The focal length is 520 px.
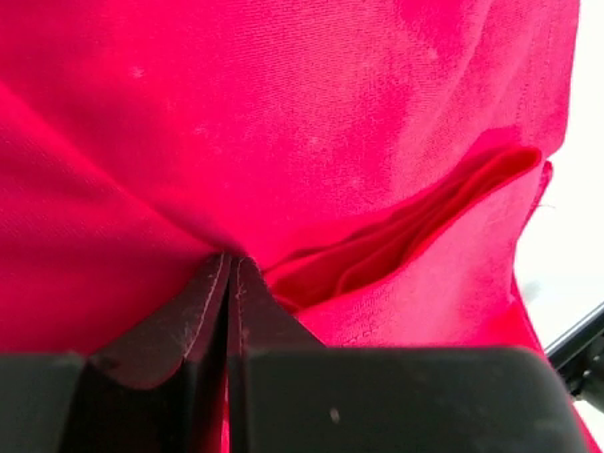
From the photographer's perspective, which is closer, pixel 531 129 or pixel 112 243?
pixel 112 243

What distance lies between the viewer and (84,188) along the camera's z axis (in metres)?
0.110

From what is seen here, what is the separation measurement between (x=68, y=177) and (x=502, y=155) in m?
0.151

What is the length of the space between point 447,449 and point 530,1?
0.581ft

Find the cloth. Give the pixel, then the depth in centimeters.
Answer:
[230,80], 11.9 centimeters

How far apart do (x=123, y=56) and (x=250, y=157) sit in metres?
0.040

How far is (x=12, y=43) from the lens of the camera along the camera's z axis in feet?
0.305

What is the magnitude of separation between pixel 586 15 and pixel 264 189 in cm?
16.1

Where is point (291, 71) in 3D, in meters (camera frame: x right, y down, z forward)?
(-0.003, -0.038, 0.127)

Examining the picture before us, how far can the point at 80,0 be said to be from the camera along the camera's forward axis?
3.69 inches

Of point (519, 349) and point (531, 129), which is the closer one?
point (519, 349)

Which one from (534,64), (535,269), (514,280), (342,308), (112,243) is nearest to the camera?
(112,243)

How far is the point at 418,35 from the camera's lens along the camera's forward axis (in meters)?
0.144

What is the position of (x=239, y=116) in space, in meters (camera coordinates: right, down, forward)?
(-0.015, -0.026, 0.124)

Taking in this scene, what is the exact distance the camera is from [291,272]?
0.158m

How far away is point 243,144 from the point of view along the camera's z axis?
0.417ft

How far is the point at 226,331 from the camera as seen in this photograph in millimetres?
114

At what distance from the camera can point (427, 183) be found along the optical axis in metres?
0.178
